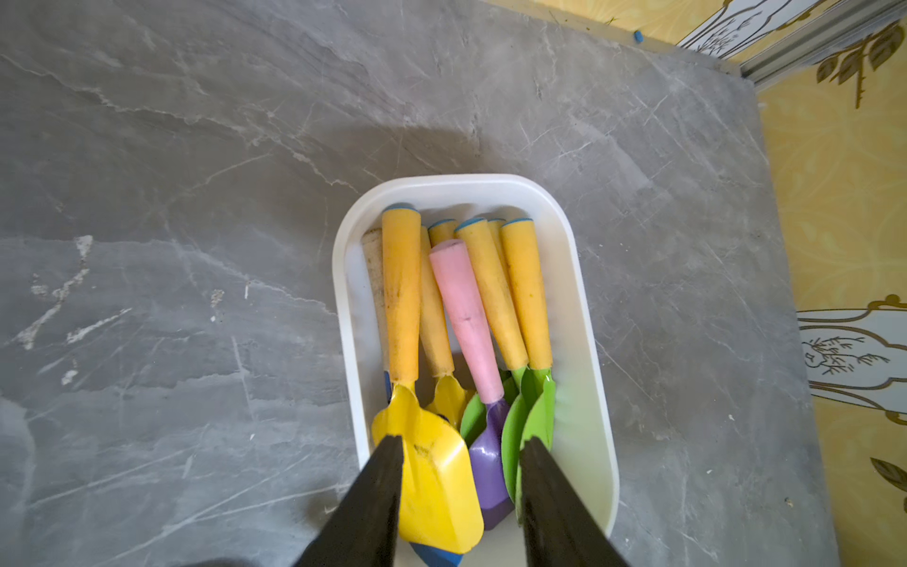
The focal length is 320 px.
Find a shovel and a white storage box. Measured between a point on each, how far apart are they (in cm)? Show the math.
Shovel: at (455, 276), depth ≈ 19.9 cm
White storage box: at (458, 197), depth ≈ 21.5 cm
Difference in the image plane ≈ 5.0 cm
Depth difference = 21.5 - 19.9 = 1.6 cm
Total distance = √(difference in the image plane² + depth difference²) = √(5.0² + 1.6²) = 5.2 cm
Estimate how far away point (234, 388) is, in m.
0.197
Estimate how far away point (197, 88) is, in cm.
20.9
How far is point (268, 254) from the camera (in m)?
0.213
